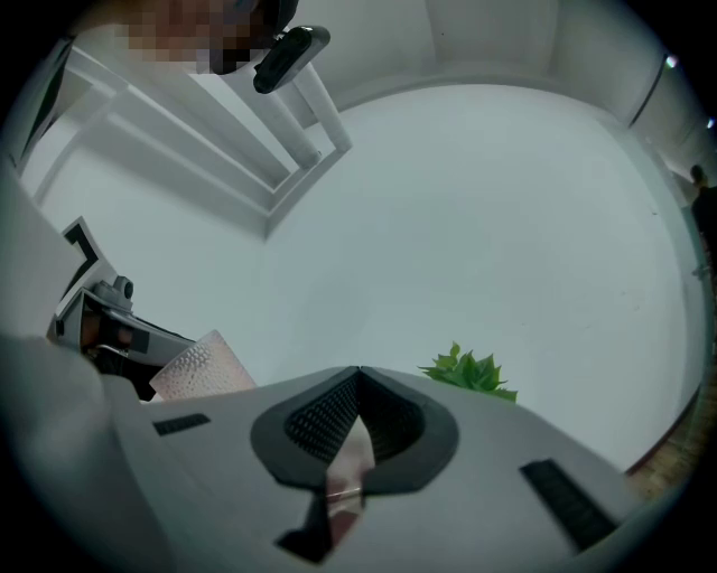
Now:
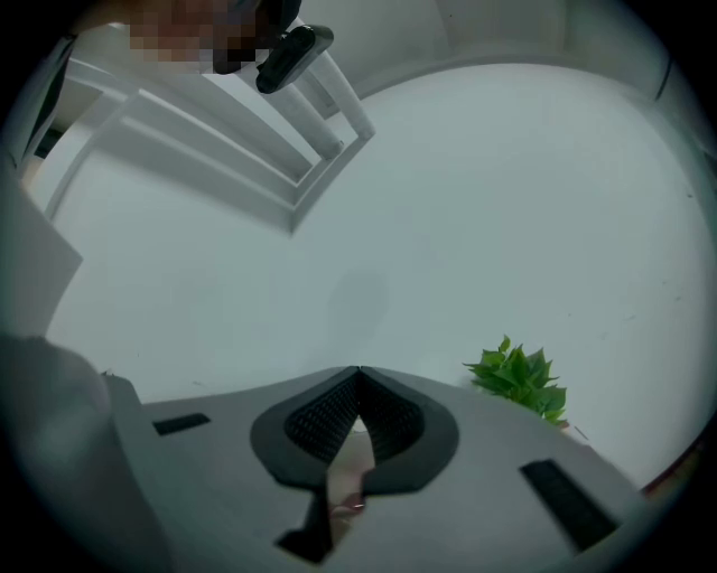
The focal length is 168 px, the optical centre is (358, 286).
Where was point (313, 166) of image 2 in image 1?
[290, 174]
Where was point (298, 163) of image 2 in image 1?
[276, 171]
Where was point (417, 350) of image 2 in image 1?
[378, 354]
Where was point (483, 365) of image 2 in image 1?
[438, 368]
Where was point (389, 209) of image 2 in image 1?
[358, 222]
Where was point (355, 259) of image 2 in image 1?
[324, 267]
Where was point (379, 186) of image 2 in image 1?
[350, 199]
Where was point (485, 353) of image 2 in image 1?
[440, 357]
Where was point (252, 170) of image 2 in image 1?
[231, 175]
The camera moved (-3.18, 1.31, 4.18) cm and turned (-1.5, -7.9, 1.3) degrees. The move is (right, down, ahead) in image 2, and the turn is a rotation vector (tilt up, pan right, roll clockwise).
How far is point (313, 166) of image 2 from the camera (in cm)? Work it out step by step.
Match in image 1: (290, 174)
Lens distortion: too large to triangulate
Depth by eye: about 80.1 cm
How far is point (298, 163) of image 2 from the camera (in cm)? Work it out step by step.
Match in image 1: (276, 171)
Lens distortion: too large to triangulate
Depth by eye: about 77.5 cm
